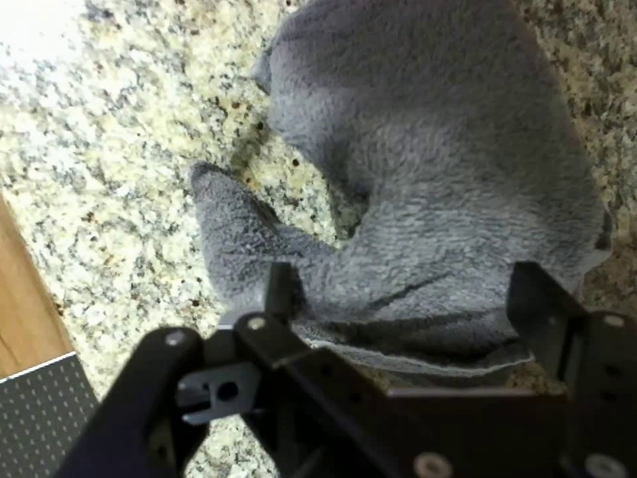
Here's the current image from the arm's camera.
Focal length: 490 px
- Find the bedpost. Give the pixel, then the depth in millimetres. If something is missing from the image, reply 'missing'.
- missing
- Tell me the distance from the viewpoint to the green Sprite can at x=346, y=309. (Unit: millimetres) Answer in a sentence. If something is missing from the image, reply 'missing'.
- missing
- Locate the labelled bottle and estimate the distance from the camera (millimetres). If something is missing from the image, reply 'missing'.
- missing
